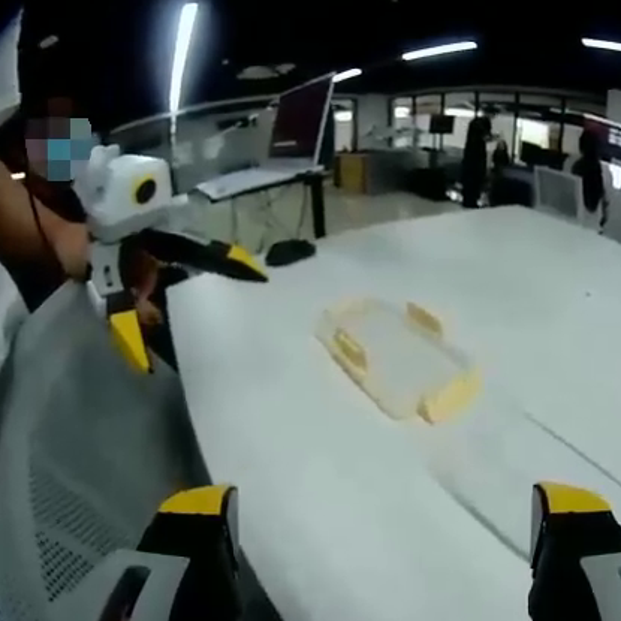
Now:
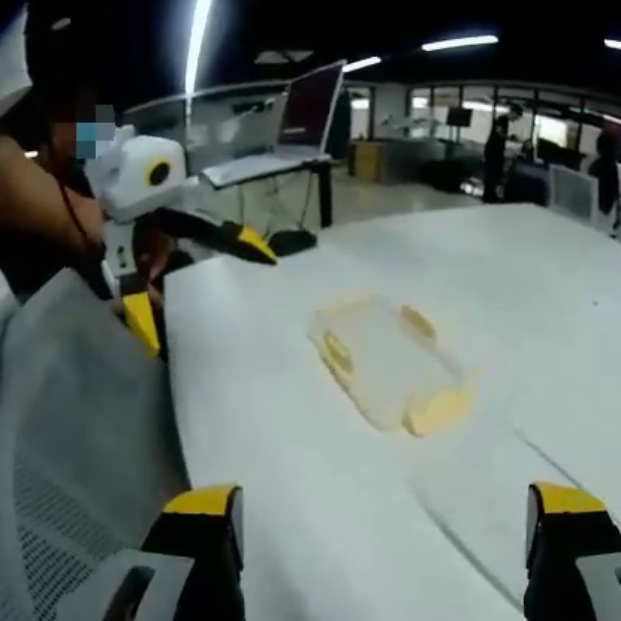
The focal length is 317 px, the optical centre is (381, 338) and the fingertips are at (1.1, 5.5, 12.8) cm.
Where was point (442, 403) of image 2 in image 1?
[451, 392]
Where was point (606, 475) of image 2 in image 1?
[615, 449]
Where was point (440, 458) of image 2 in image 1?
[454, 443]
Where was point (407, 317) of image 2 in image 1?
[413, 315]
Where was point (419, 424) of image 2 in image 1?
[433, 411]
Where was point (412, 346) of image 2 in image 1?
[419, 341]
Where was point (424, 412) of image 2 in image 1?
[434, 401]
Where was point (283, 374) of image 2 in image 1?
[292, 375]
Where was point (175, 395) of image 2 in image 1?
[188, 399]
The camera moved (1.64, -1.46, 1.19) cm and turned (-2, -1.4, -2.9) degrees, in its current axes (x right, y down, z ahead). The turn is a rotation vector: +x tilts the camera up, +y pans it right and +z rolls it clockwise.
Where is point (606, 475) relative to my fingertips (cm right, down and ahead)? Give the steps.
In image 1: (615, 449)
Lens distortion: too large to triangulate
Depth ≈ 20.8 cm
Right of the camera ≈ 19.8 cm
Down from the camera ≈ 12.1 cm
Offset = (right, down, depth) - fingertips = (19.8, 12.1, 20.8) - (1.1, 5.5, 12.8) = (18.7, 6.6, 8.0) cm
Between the fingers? no
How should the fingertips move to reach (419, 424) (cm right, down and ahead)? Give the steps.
In image 1: (433, 411)
Lens distortion: small
With the camera's turn undone = (433, 411) rotated by (2, 1.4, 2.9) degrees = (437, 402)
Shift in y = 402 - 424 = -22 px
Pixels from centre = 402 - 338 = 64 px
Depth = (focal length · move down - pixels from centre · move ahead) / shift = (317 · (-1.46) - 64 · 1.19) / (-22) = (-462.82 - 76.16) / (-22) = -538.98 / (-22) = 24.5 cm
Right of the camera ≈ 3.0 cm
Down from the camera ≈ 6.9 cm
Offset = (right, down, depth) - fingertips = (3.0, 6.9, 24.5) - (1.1, 5.5, 12.8) = (1.9, 1.4, 11.7) cm
Between the fingers? no
